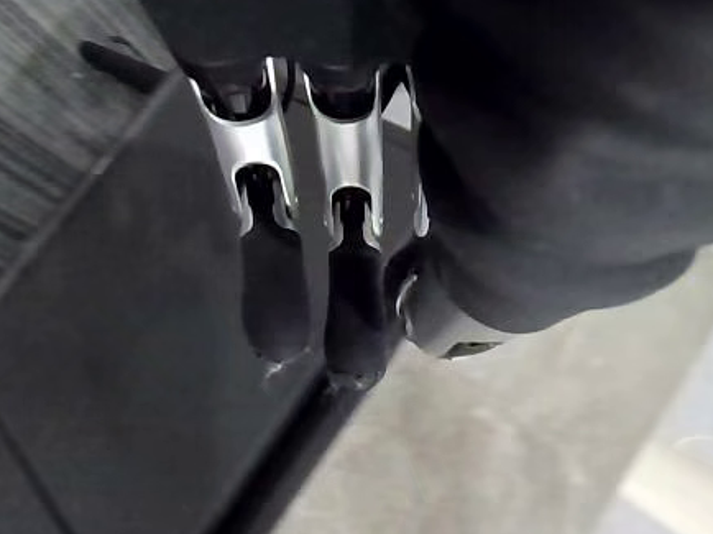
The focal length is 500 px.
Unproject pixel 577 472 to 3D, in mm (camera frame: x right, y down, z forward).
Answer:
(114, 107, 242)

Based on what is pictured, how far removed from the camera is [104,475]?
36.2 centimetres

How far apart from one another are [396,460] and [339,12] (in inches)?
10.15

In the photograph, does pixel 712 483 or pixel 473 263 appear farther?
pixel 712 483

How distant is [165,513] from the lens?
33.0 centimetres

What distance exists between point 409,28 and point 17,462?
45.8 centimetres

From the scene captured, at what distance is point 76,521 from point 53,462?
0.172ft

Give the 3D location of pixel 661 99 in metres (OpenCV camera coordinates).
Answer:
(0.032, -0.017, 0.049)

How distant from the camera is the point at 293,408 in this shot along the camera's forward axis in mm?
322

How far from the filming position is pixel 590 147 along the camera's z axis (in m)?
0.054

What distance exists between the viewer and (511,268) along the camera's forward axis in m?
0.075

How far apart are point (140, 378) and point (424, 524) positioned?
237 mm

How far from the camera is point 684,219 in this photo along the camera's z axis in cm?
6.0

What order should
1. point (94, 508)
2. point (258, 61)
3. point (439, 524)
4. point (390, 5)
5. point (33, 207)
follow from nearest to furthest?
1. point (390, 5)
2. point (258, 61)
3. point (439, 524)
4. point (94, 508)
5. point (33, 207)

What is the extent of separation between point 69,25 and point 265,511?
2.008ft

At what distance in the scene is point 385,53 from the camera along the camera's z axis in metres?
0.074

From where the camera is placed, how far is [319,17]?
7.5 cm

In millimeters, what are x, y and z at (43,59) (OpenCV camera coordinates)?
(-360, -240, 639)

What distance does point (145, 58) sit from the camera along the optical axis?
706 mm

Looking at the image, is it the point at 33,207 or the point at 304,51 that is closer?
the point at 304,51

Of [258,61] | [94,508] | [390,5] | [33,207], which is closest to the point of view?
[390,5]

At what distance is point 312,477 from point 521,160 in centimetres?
28.0

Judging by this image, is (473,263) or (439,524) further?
(439,524)
